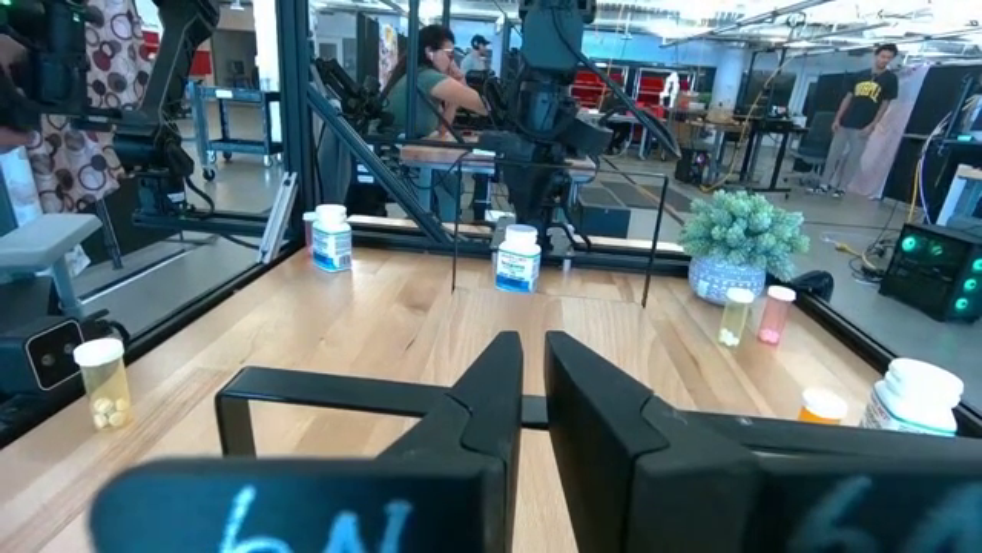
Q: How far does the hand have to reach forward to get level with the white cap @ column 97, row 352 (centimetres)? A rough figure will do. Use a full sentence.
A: The white cap @ column 97, row 352 lies ahead of the gripper tips, along the gripper axis, by 20 centimetres.
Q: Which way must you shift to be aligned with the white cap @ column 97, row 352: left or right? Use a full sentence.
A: Relative to the end effector, the white cap @ column 97, row 352 falls on the left.
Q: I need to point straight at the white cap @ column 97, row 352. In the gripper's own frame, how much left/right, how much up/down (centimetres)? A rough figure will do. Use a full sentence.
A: The in-plane displacement from the gripper axis to the white cap @ column 97, row 352 amounts to 28 centimetres to the left and 11 centimetres down.
